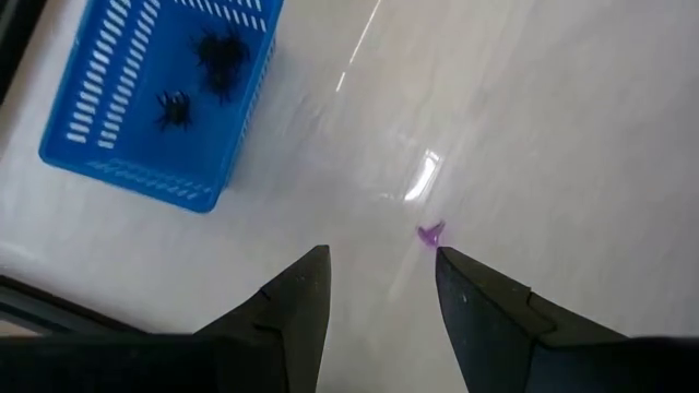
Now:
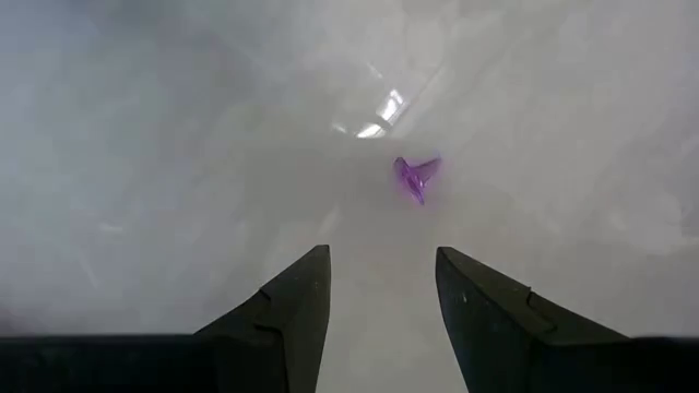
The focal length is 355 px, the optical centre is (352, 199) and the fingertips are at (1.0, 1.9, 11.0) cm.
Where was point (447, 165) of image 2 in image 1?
[449, 224]
